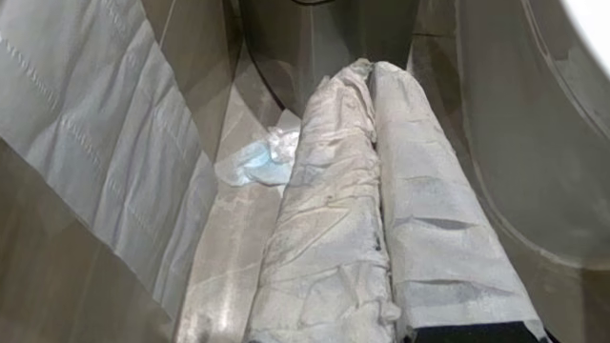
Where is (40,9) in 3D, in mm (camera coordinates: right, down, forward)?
(-91, -56, 209)

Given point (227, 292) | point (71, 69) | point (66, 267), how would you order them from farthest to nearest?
point (227, 292)
point (66, 267)
point (71, 69)

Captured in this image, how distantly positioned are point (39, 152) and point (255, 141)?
0.64 m

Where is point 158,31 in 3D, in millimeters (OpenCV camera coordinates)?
(-139, -134, 581)

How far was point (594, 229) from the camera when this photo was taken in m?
0.67

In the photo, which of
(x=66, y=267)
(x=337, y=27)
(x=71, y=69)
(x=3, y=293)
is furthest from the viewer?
(x=337, y=27)

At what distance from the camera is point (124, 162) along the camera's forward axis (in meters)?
0.30

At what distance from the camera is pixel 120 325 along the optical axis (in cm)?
57.9

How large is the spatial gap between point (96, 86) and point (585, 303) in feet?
2.22

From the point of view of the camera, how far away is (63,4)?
22.1 centimetres

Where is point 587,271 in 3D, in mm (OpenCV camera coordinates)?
(348, 121, 766)

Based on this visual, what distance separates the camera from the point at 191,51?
2.269 ft

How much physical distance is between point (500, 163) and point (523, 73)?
212mm

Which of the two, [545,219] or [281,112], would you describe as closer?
[545,219]

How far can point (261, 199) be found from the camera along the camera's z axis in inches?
32.27

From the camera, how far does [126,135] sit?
29.4cm

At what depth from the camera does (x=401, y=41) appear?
2.423ft

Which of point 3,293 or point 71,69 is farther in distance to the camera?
point 3,293

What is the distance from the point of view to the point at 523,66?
1.795 ft

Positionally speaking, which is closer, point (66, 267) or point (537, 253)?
point (66, 267)

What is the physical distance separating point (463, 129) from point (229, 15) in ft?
1.17

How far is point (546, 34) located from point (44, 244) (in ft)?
1.27

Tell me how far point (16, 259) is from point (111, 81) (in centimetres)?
18.5
